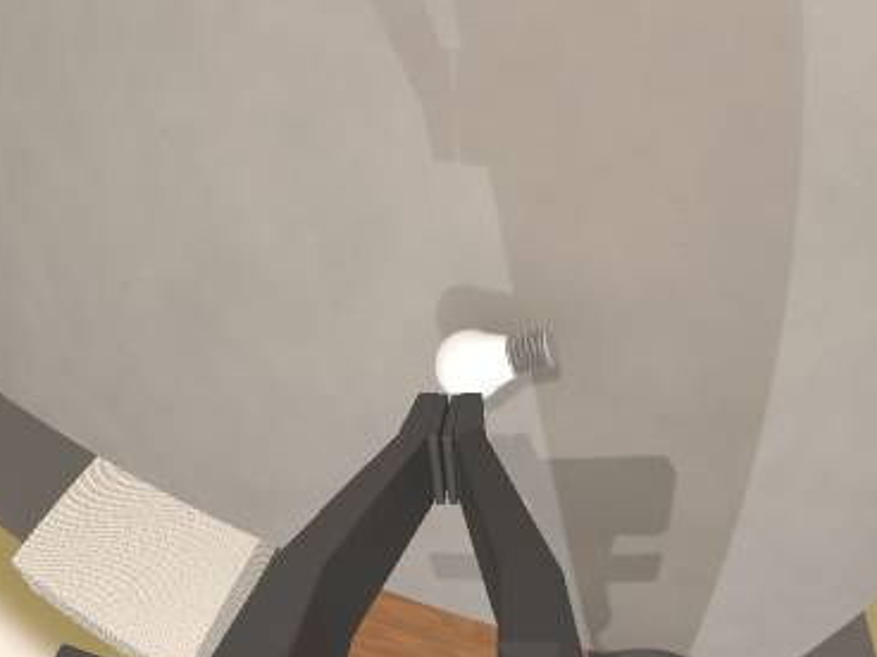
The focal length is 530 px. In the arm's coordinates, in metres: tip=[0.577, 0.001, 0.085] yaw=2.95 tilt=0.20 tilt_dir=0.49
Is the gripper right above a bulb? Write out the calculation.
Bulb: at (492, 360)
Spot straight below the gripper: (503, 300)
Error right in the image ~ -0.001 m
Error up in the image ~ -0.015 m
Image right, in the arm's axes = (cos(yaw), sin(yaw)) = (cos(2.95), sin(2.95)) = (-0.982, 0.190)
Image up, in the arm's axes = (-sin(yaw), cos(yaw)) = (-0.190, -0.982)
Move = error right * image right + error up * image up = -0.001 * (-0.982, 0.190) + (-0.015) * (-0.190, -0.982) = (0.004, 0.015) m
New position = tip + move = (0.577, 0.001) + (0.004, 0.015) = (0.581, 0.016) m
Length of the move = sqrt(0.004**2 + 0.015**2) = 0.016 m
Lined up (within 0.02 m)? 0.016 < 0.02, so yes
